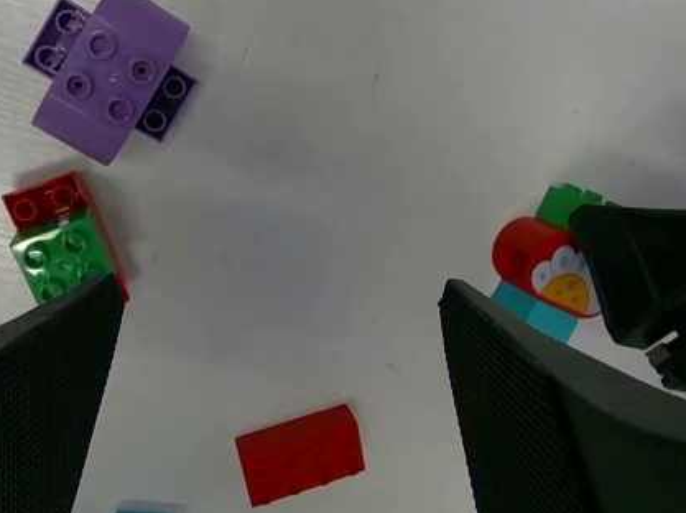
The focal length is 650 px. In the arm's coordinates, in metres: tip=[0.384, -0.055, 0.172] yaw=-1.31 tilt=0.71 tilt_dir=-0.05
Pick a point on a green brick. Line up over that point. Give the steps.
Green brick: at (60, 255)
Going straight down, the gripper lands at: (204, 177)
Gap right in the image ≈ -0.062 m
Gap up in the image ≈ -0.025 m
Image right, in the arm's axes = (cos(yaw), sin(yaw)) = (cos(-1.31), sin(-1.31)) = (0.258, -0.966)
Image up, in the arm's axes = (-sin(yaw), cos(yaw)) = (0.966, 0.258)
Move = gap right * image right + gap up * image up = -0.062 * (0.258, -0.966) + (-0.025) * (0.966, 0.258) = (-0.040, 0.053) m
Target = tip + move = (0.384, -0.055) + (-0.040, 0.053) = (0.344, -0.002) m
Length of the move = sqrt((-0.040)^2 + 0.053^2) = 0.066 m
Lined up to begin with (within 0.02 m)? 0.066 >= 0.02, so no
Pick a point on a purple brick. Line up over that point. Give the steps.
Purple brick: at (106, 61)
Going straight down, the gripper lands at: (204, 177)
Gap right in the image ≈ -0.040 m
Gap up in the image ≈ 0.052 m
Image right, in the arm's axes = (cos(yaw), sin(yaw)) = (cos(-1.31), sin(-1.31)) = (0.258, -0.966)
Image up, in the arm's axes = (-sin(yaw), cos(yaw)) = (0.966, 0.258)
Move = gap right * image right + gap up * image up = -0.040 * (0.258, -0.966) + 0.052 * (0.966, 0.258) = (0.040, 0.052) m
Target = tip + move = (0.384, -0.055) + (0.040, 0.052) = (0.424, -0.003) m
Length of the move = sqrt(0.040^2 + 0.052^2) = 0.066 m
Lined up to begin with (within 0.02 m)? 0.066 >= 0.02, so no
